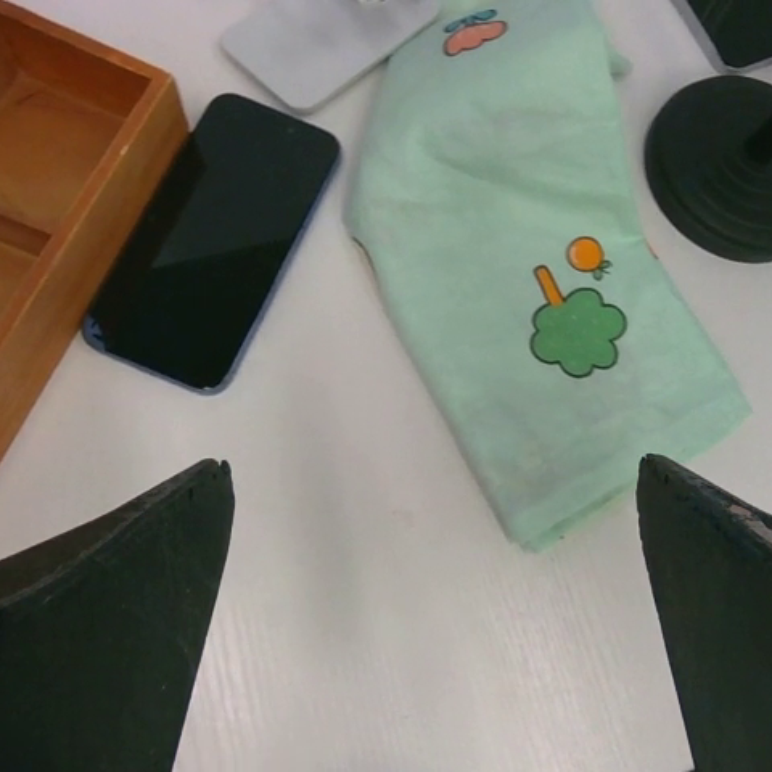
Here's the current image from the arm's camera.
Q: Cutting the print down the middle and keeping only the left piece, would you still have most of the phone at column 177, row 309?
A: Yes
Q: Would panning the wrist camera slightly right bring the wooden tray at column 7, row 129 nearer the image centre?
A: No
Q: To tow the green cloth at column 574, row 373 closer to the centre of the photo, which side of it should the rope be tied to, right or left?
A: Left
